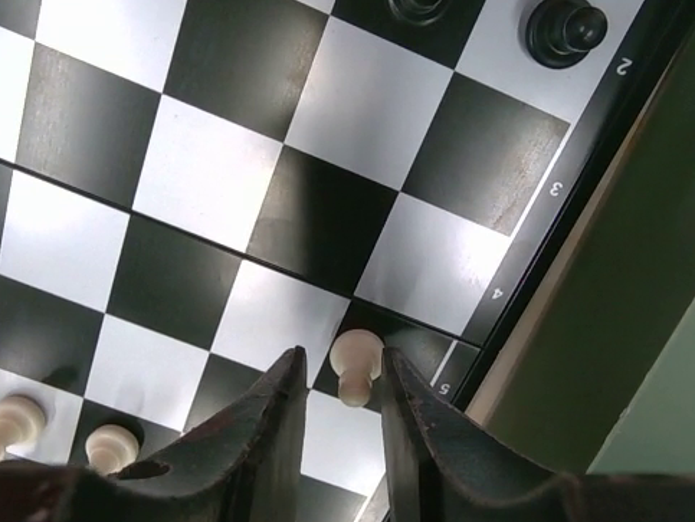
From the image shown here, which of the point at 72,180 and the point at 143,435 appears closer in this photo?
the point at 72,180

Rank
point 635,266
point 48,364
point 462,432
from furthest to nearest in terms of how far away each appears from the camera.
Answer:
point 48,364 > point 635,266 > point 462,432

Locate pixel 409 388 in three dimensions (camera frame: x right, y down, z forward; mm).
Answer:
(12, 25, 109)

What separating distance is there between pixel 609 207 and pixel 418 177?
2.03 inches

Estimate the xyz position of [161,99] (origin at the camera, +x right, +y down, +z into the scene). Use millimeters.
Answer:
(-45, -39, 140)

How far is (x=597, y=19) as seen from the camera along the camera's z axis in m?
0.11

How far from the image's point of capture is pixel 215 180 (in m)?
0.15

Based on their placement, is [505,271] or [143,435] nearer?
[505,271]

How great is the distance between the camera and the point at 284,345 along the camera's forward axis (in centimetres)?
16.2

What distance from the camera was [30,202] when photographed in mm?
151

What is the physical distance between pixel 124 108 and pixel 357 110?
57 mm

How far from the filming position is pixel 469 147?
140mm

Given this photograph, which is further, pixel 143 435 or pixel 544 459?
pixel 143 435

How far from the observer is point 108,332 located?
0.16 m

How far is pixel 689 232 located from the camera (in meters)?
0.11

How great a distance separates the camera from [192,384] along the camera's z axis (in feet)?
0.55

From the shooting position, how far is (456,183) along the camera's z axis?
143 mm

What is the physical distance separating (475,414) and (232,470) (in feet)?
0.41

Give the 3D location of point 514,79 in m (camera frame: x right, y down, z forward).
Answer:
(0.040, -0.043, 0.134)

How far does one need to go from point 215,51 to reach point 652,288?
0.11 metres

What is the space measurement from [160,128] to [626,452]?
0.582ft

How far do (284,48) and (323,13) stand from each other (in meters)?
0.01

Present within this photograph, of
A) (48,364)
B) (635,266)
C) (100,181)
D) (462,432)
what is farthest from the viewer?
(48,364)
